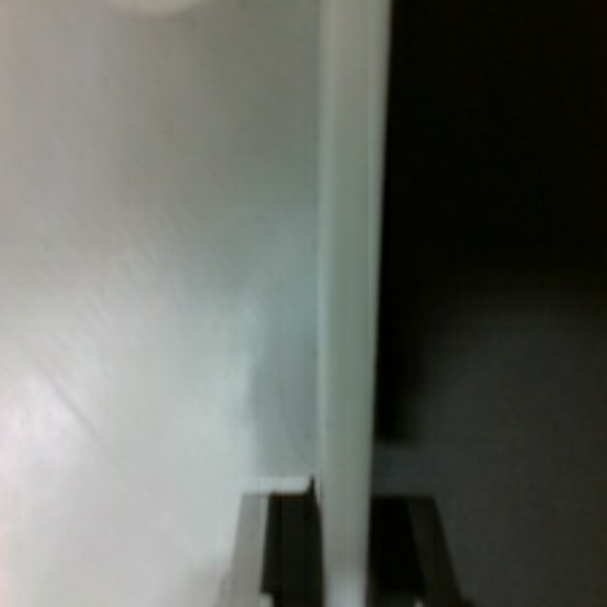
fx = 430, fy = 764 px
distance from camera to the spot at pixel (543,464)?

Looks like 0.101 m.

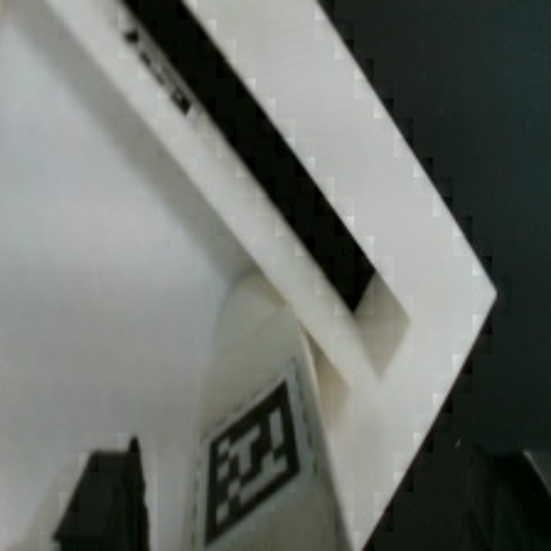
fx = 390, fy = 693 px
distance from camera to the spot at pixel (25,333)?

Looks like 0.131 m.

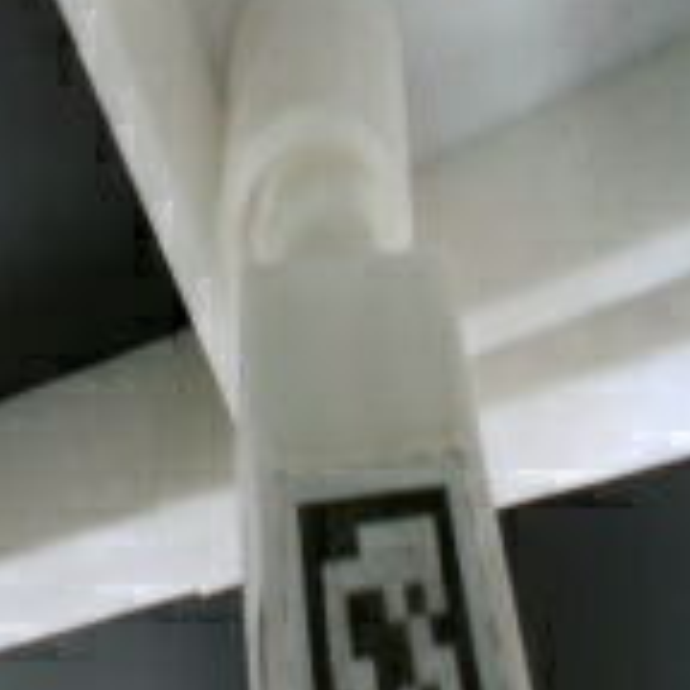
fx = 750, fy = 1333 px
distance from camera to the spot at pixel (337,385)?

Looks like 0.103 m.

